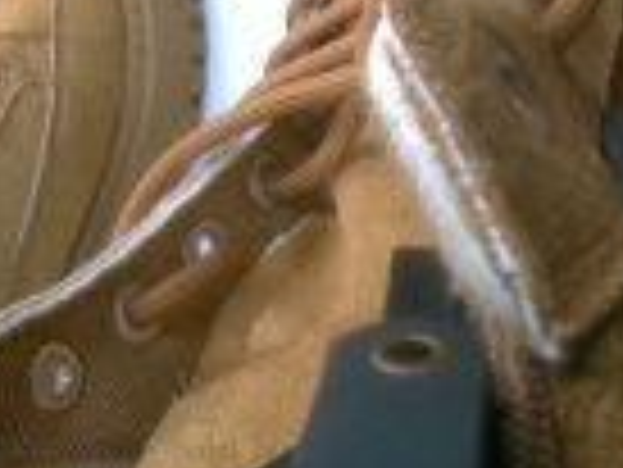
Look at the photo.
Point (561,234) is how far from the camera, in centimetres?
Estimated at 8.1cm.
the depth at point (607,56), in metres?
I'd say 0.120m.
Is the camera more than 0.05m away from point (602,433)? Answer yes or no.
yes
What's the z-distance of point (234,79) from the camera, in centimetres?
The camera is 38.9cm from point (234,79).
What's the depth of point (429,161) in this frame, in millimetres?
The depth is 85mm.
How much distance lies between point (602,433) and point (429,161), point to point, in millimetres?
roughly 27mm
